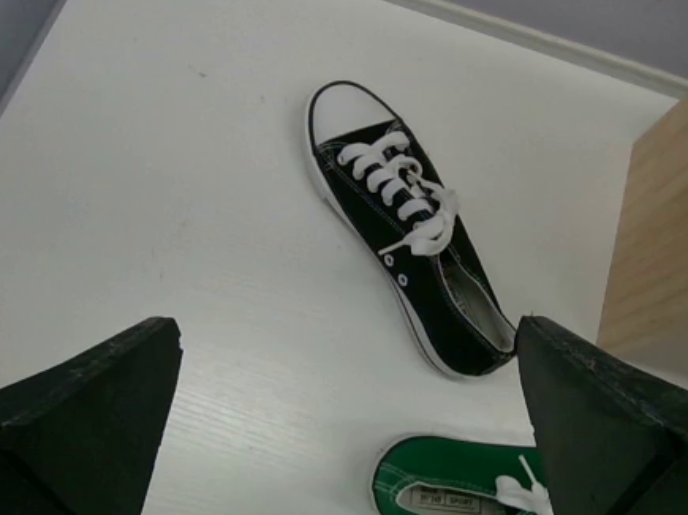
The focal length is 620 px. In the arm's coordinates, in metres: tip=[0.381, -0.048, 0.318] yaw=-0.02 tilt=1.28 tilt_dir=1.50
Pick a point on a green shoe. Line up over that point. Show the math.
Green shoe: at (438, 488)
Going straight down, the gripper lands at: (295, 445)
Offset right in the image ~ 0.085 m
Offset up in the image ~ -0.030 m
Image right, in the arm's axes = (cos(yaw), sin(yaw)) = (cos(-0.02), sin(-0.02)) = (1.000, -0.020)
Image up, in the arm's axes = (-sin(yaw), cos(yaw)) = (0.020, 1.000)
Move = offset right * image right + offset up * image up = 0.085 * (1.000, -0.020) + (-0.030) * (0.020, 1.000) = (0.084, -0.032) m
Target = tip + move = (0.381, -0.048) + (0.084, -0.032) = (0.465, -0.080) m
Distance to move = sqrt(0.084**2 + (-0.032)**2) = 0.090 m
Lined up before the move (within 0.02 m)? 0.090 >= 0.02, so no
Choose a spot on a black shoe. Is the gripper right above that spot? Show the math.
Black shoe: at (372, 171)
Going straight down, the gripper lands at: (295, 445)
Offset right in the image ~ 0.043 m
Offset up in the image ~ 0.180 m
Image right, in the arm's axes = (cos(yaw), sin(yaw)) = (cos(-0.02), sin(-0.02)) = (1.000, -0.020)
Image up, in the arm's axes = (-sin(yaw), cos(yaw)) = (0.020, 1.000)
Move = offset right * image right + offset up * image up = 0.043 * (1.000, -0.020) + 0.180 * (0.020, 1.000) = (0.047, 0.179) m
Target = tip + move = (0.381, -0.048) + (0.047, 0.179) = (0.428, 0.131) m
Distance to move = sqrt(0.047**2 + 0.179**2) = 0.185 m
Lined up (within 0.02 m)? 0.185 >= 0.02, so no
